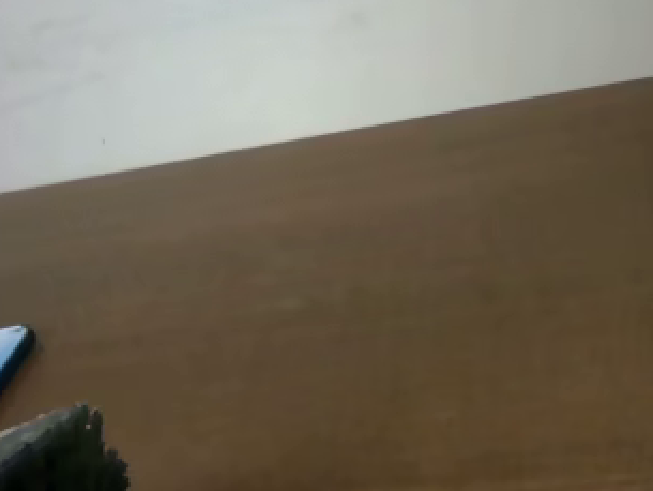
**Question:** farther from camera: the point at (73, 118) or the point at (189, 363)?
**Answer:** point at (73, 118)

**Question:** From this vantage point, how far off is the point at (442, 286)? Use cm. Number only.
**Answer:** 40.9

**Question:** How far does the point at (13, 146) lie from the point of view of this shot? Use cm. Number only.
**Answer:** 71.3

**Question:** Need depth of the point at (326, 35) from the camera. Use cm. Number only.
**Answer:** 59.9

**Question:** i need the depth for the point at (266, 41)
Use cm. Number only.
**Answer:** 61.2

**Question:** Along the viewing direction, how far away is the point at (587, 226)? Use cm. Number only.
**Answer:** 41.5

